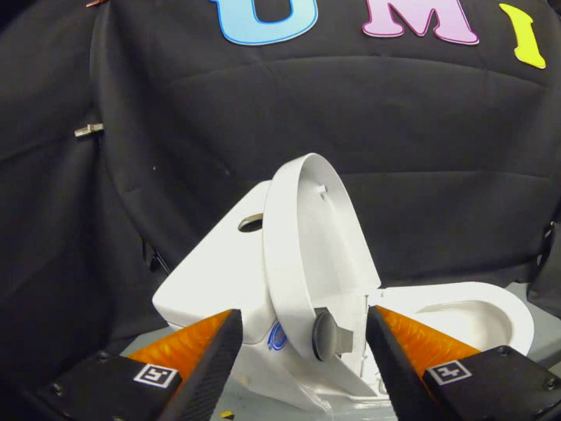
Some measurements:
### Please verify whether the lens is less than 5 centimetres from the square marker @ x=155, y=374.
no

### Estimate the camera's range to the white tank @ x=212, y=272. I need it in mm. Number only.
260

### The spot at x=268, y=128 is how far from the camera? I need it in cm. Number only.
68.9

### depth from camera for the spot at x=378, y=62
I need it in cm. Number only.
53.4

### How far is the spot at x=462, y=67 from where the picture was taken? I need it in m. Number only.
0.472

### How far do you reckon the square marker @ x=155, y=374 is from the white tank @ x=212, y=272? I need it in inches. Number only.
7.6

